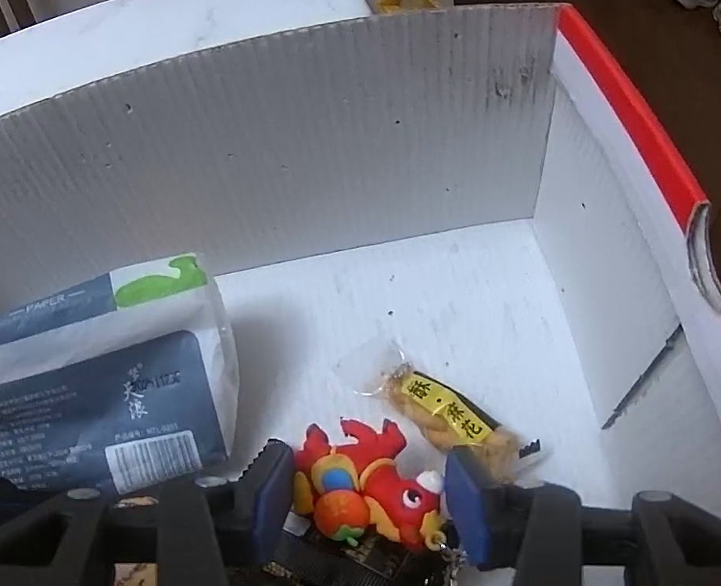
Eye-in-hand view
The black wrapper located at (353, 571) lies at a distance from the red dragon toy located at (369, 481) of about 0.030 metres.
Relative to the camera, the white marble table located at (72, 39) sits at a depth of 0.394 metres.
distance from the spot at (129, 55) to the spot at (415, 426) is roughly 0.325 metres
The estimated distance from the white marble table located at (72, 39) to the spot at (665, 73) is 1.579 metres.
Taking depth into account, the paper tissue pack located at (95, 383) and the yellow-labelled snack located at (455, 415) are 0.118 metres apart.
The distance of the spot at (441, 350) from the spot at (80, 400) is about 0.131 metres.
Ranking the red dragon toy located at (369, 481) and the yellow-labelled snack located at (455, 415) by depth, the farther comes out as the yellow-labelled snack.
